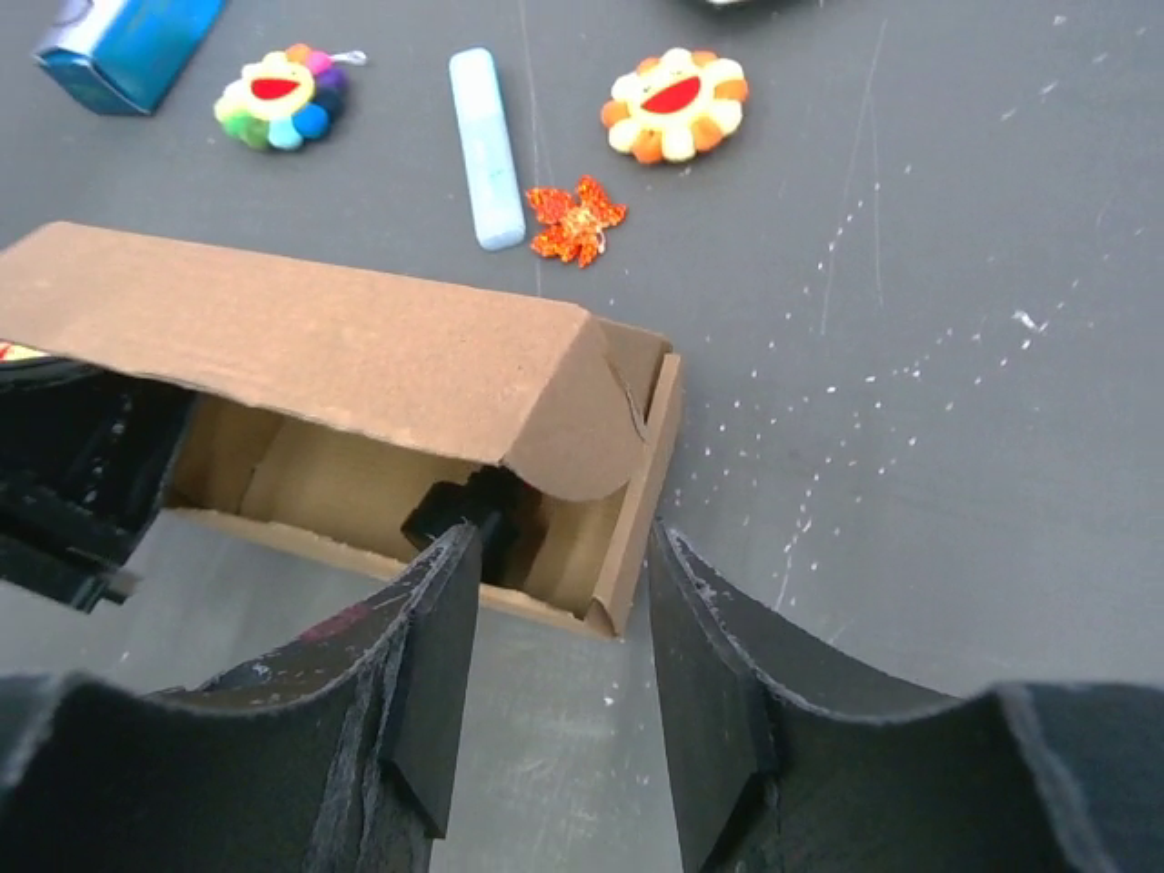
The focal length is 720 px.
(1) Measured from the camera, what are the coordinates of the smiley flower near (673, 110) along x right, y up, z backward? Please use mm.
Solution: (42, 153, -326)
